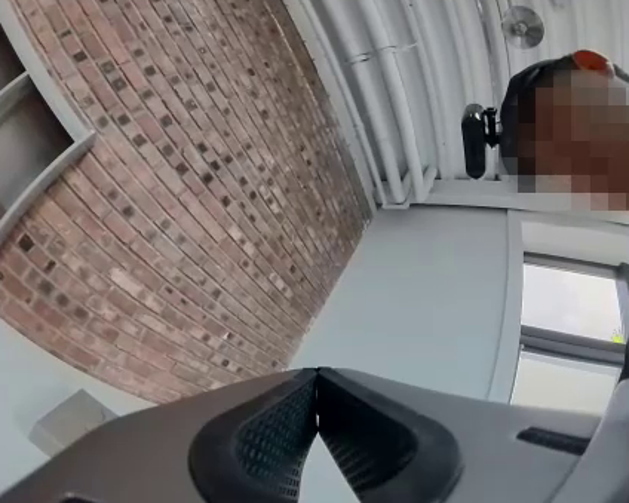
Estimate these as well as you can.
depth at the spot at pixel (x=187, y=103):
26.4 inches
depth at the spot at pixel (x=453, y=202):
61.5 inches
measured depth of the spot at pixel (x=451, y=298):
44.6 inches
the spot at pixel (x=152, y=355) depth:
26.2 inches
